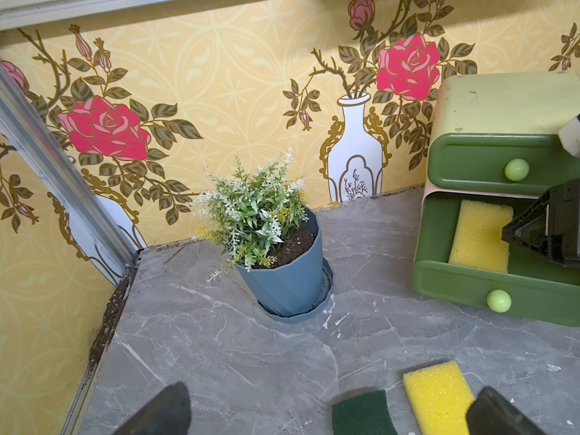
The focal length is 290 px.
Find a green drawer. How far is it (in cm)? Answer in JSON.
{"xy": [468, 158], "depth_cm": 32.8}
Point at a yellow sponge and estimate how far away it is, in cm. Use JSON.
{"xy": [439, 394], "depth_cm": 34.4}
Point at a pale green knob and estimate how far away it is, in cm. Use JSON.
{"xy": [498, 297], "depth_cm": 30.9}
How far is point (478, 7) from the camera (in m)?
0.517
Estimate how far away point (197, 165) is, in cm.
57.4
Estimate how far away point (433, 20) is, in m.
0.515
